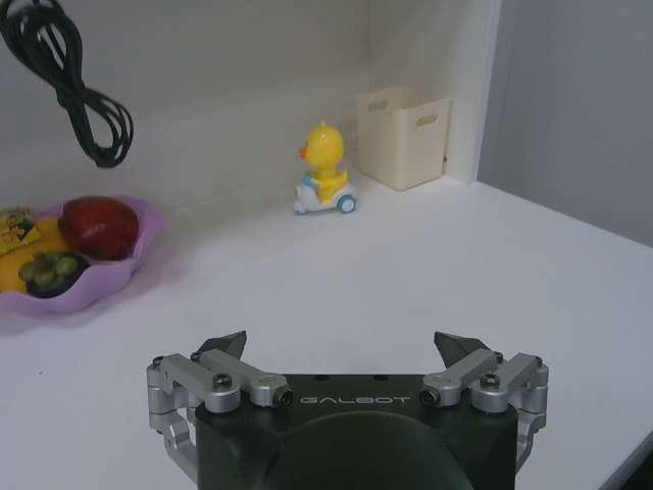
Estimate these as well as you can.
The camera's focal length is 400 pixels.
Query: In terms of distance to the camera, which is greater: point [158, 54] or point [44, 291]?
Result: point [158, 54]
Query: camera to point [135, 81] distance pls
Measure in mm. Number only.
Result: 522
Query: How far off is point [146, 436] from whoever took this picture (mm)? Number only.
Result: 312
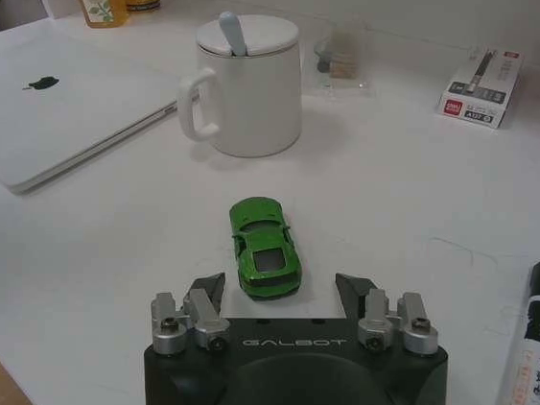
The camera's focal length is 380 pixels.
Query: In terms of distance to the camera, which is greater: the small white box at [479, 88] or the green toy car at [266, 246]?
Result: small white box
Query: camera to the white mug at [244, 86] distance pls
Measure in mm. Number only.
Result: 293
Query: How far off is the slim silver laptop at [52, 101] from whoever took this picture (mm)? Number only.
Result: 402
